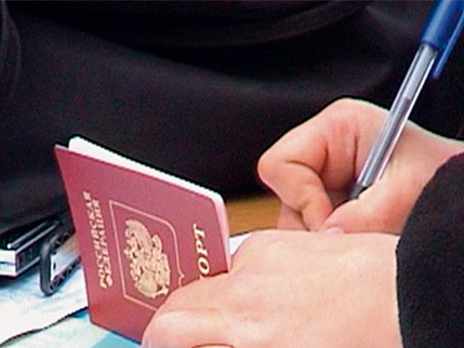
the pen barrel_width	0.4 in
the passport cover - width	3.3 in
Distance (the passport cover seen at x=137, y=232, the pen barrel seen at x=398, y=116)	6.4 in
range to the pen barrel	35.2 in
